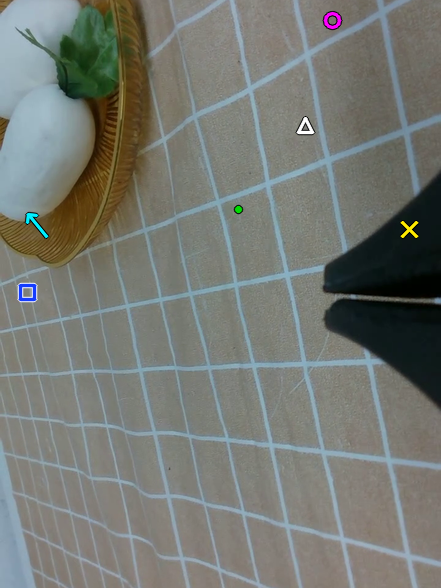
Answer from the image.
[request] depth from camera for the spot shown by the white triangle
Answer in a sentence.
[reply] It's about 26.4 cm away.
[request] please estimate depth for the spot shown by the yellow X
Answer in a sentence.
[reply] The depth is 8.2 cm.
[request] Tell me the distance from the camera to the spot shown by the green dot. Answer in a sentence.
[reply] It's about 30.6 cm away.
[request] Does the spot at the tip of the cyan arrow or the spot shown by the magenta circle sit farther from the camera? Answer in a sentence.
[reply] The spot at the tip of the cyan arrow is farther.
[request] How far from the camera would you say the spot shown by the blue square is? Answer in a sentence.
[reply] Its depth is about 53.1 cm.
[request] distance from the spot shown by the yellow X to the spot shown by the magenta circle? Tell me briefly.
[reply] roughly 19.6 cm
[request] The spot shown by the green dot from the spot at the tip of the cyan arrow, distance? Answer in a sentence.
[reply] My estimate is 18.3 cm.
